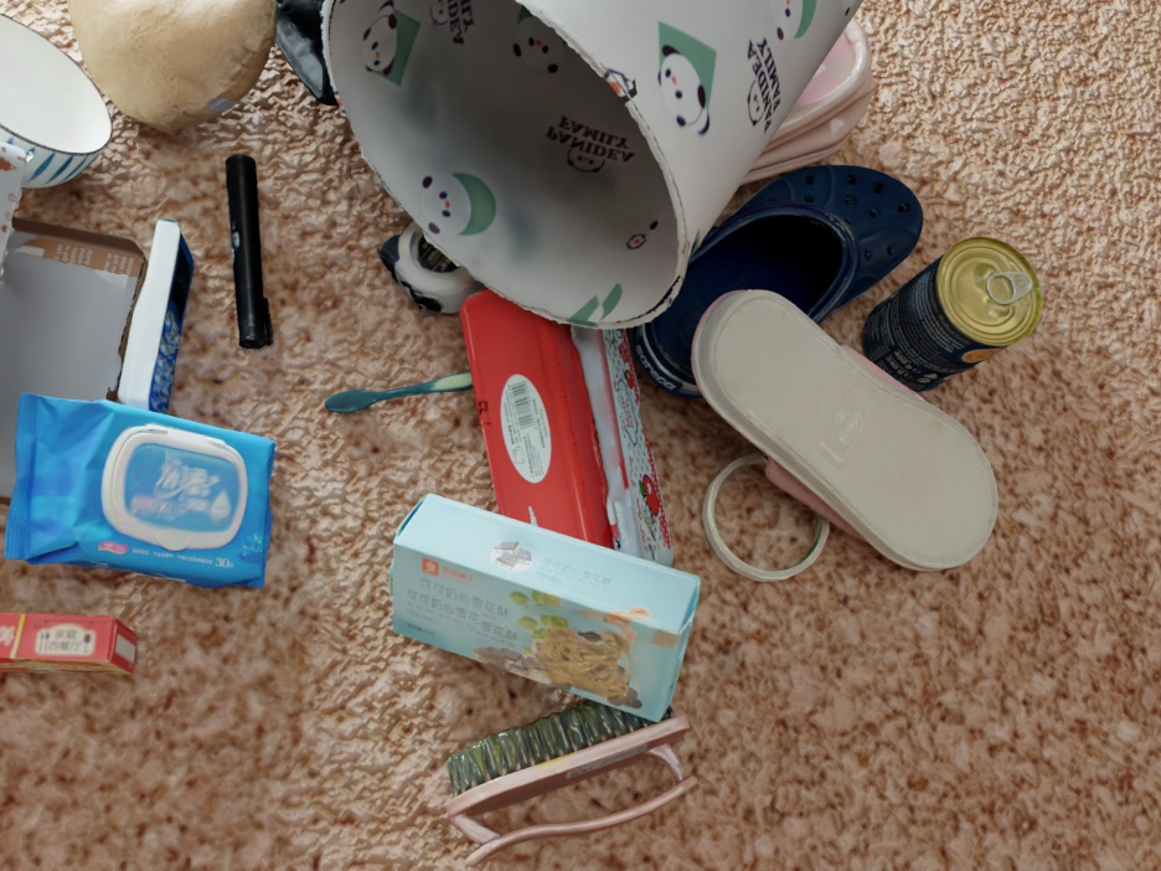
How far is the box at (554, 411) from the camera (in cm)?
73.0
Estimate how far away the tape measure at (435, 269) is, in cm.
75.2
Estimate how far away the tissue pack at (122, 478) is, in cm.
64.3
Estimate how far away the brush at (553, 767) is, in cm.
66.6
